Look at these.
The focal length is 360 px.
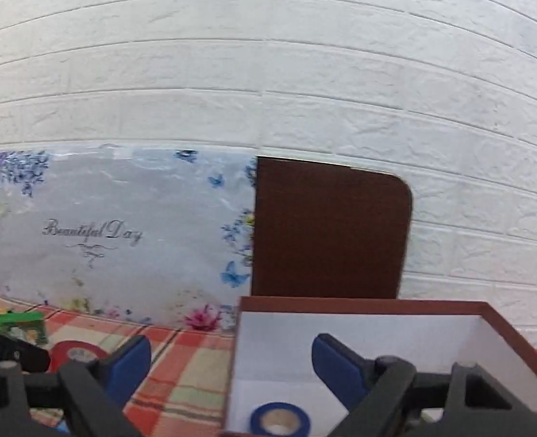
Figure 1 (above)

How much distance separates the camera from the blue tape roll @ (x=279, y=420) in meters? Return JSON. {"answer_m": 0.289}
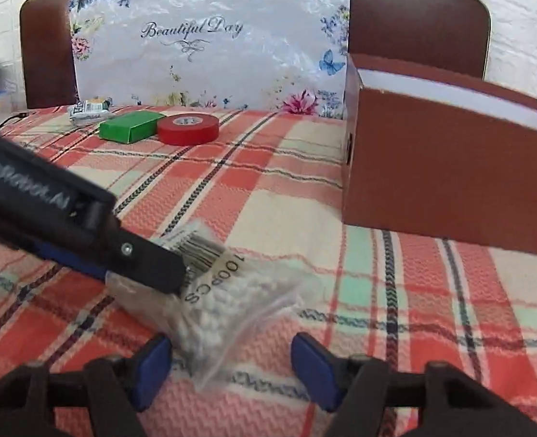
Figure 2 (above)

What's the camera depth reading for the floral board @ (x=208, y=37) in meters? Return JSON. {"answer_m": 0.483}
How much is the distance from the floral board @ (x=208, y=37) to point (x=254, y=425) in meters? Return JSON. {"answer_m": 0.512}
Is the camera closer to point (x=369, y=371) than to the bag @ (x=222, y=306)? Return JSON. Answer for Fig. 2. {"answer": true}
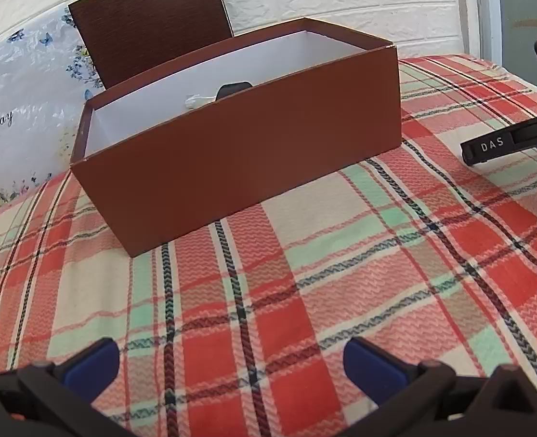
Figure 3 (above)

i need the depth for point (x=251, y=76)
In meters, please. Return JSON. {"answer_m": 0.411}
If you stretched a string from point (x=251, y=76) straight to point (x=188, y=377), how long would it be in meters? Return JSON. {"answer_m": 0.346}
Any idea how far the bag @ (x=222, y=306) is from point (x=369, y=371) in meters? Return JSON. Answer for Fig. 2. {"answer_m": 0.074}
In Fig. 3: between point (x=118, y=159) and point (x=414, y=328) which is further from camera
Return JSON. {"answer": "point (x=118, y=159)"}
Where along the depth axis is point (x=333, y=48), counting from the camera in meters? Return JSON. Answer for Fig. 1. {"answer_m": 0.432}
